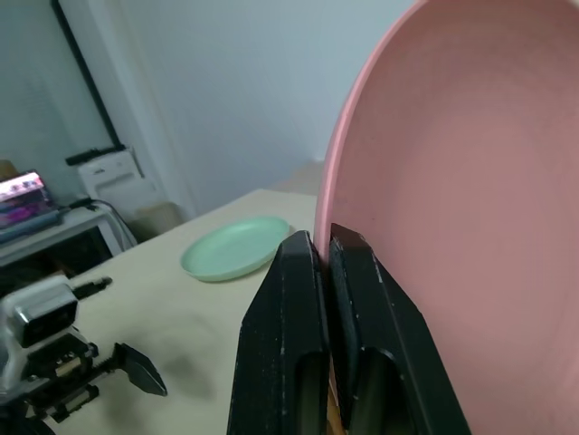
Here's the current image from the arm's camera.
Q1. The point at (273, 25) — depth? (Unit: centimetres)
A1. 83.4 cm from the camera.

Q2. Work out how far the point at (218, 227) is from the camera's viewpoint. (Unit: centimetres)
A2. Roughly 78.5 cm.

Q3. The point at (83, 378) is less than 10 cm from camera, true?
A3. no

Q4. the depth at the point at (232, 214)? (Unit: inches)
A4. The camera is 32.6 in from the point at (232, 214).

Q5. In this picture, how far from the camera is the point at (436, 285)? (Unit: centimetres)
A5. Roughly 12.1 cm.

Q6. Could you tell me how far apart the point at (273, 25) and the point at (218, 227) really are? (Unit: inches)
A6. Approximately 19.2 in.

